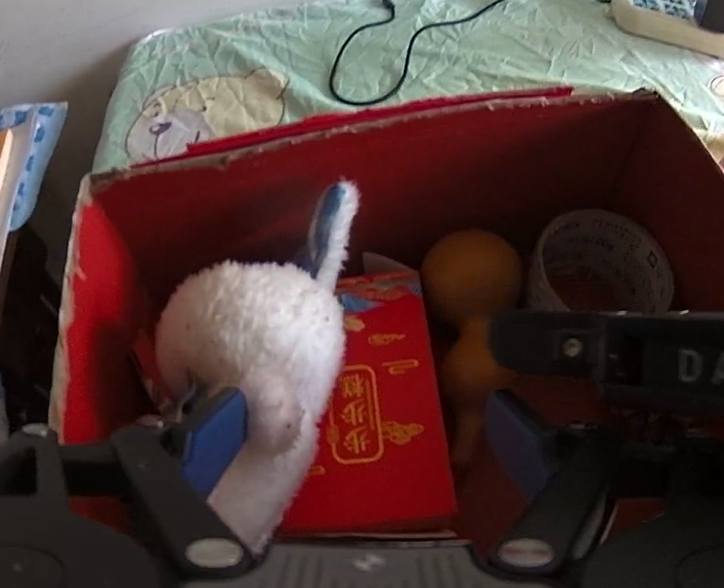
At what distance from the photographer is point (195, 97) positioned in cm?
45.5

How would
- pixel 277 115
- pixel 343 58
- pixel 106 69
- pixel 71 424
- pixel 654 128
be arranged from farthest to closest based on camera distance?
pixel 106 69
pixel 343 58
pixel 277 115
pixel 654 128
pixel 71 424

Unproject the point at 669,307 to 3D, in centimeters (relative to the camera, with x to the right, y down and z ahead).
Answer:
(16.0, 0.9, 24.5)

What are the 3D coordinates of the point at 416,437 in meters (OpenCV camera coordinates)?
(0.024, 0.063, 0.228)

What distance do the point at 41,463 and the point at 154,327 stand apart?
0.194 meters

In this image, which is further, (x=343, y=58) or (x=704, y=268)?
(x=343, y=58)

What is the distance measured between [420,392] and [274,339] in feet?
0.300

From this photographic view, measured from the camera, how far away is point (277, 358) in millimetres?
171

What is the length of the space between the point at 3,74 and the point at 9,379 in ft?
1.348

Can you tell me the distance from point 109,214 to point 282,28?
38.0cm

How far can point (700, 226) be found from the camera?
226 mm

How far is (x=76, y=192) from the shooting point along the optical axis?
0.702 metres

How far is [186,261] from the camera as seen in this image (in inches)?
10.51

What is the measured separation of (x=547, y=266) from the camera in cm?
30.4

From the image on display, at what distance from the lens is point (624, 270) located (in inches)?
11.51

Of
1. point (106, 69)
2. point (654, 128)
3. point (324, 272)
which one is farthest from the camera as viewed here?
point (106, 69)

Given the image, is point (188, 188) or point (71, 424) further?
point (188, 188)

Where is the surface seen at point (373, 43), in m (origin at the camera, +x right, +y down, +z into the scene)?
(0.010, -0.249, 0.489)

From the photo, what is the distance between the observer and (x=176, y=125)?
43.4 cm

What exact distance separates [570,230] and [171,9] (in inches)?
19.88

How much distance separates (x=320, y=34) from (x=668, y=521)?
54.3 cm

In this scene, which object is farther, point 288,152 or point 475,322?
point 475,322

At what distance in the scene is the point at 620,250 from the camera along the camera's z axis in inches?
11.34
